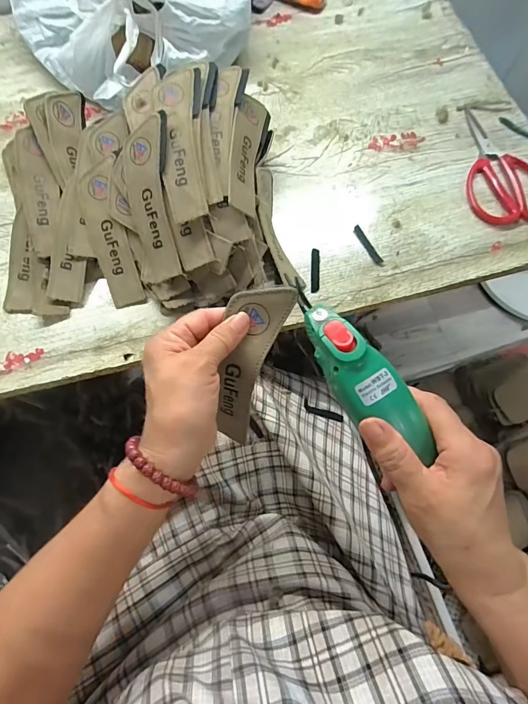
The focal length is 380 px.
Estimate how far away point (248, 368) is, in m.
0.291
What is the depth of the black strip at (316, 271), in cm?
43.9
